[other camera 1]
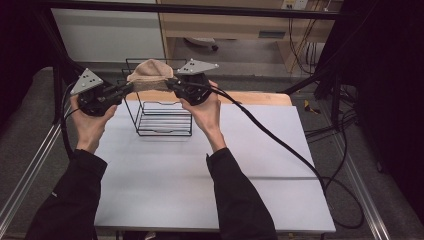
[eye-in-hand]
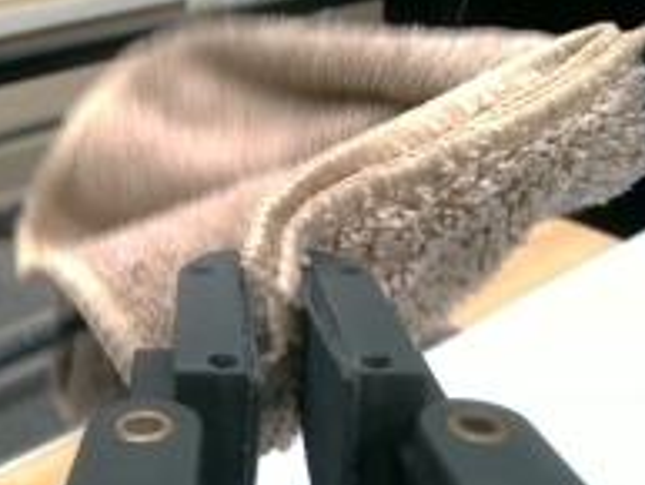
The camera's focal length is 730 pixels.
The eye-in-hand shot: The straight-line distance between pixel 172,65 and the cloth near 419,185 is 7.1 cm.
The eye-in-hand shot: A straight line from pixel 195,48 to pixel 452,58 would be 5.8 cm long.
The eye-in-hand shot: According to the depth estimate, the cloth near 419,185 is 13.0 cm from the camera.
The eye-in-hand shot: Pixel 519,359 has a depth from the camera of 54.5 cm.
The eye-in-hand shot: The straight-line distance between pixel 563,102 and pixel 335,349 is 9.0 cm.
